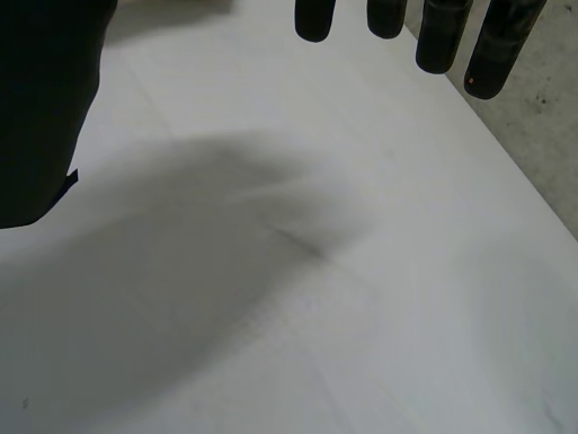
The distance from the camera to the bare table at <281, 301> comes out to 20.3 centimetres.
Measured from the camera, point <256, 55> is 31.1 centimetres away.
As far as I can tell, point <231, 116> is 25.5 centimetres from the camera.
The distance separating point <256, 55> and the bare table at <281, 301> is roughly 18.8 centimetres.
Relative to the camera, point <204, 121> sits at a depth of 23.7 centimetres.
Point <416, 319> sits deeper in the scene than point <119, 268>, by 9.4 centimetres.
